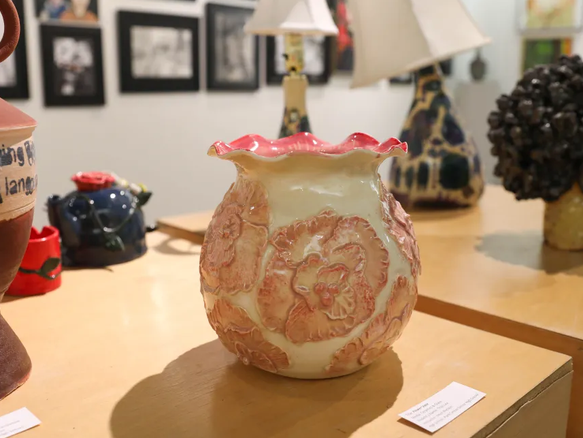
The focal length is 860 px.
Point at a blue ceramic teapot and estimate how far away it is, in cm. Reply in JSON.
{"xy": [100, 220], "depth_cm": 121.5}
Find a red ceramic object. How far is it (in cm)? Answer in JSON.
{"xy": [39, 264], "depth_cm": 109.4}
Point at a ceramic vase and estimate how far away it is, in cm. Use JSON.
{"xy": [309, 255], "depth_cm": 81.7}
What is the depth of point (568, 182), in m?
1.255
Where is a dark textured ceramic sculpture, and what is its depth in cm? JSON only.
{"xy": [577, 146], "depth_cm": 121.8}
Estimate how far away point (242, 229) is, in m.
0.844
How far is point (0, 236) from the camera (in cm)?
80.4
